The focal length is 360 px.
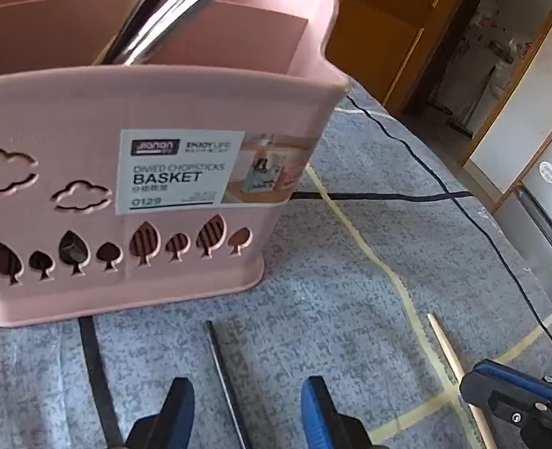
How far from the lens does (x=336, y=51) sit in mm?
1381

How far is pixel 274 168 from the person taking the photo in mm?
129

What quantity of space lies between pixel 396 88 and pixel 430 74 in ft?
5.199

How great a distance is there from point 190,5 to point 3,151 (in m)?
0.063

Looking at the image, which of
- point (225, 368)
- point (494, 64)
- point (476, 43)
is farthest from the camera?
point (494, 64)

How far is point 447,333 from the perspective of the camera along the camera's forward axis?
0.198 metres

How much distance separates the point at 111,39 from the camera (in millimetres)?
107

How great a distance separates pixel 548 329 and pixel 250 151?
1.019 ft

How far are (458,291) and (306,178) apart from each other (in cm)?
13.7

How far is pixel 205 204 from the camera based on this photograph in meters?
0.129

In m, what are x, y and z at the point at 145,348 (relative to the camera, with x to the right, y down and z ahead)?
(-0.054, 0.050, 0.134)

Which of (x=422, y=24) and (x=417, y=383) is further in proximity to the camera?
(x=422, y=24)

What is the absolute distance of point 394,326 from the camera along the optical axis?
0.188 metres

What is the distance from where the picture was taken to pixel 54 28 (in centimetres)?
9.3

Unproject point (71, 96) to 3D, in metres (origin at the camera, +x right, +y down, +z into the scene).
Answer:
(-0.050, -0.035, 0.077)

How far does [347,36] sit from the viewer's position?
1.341m

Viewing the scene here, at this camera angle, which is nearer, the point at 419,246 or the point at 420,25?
the point at 419,246

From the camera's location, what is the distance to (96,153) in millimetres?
93

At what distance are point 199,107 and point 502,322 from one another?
0.837 ft

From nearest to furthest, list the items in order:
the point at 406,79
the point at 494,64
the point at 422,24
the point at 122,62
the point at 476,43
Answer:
the point at 122,62 < the point at 422,24 < the point at 406,79 < the point at 476,43 < the point at 494,64

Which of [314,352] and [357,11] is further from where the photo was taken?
[357,11]

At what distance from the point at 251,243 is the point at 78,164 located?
0.280 feet

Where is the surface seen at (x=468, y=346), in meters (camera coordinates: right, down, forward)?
(0.126, 0.072, 0.197)
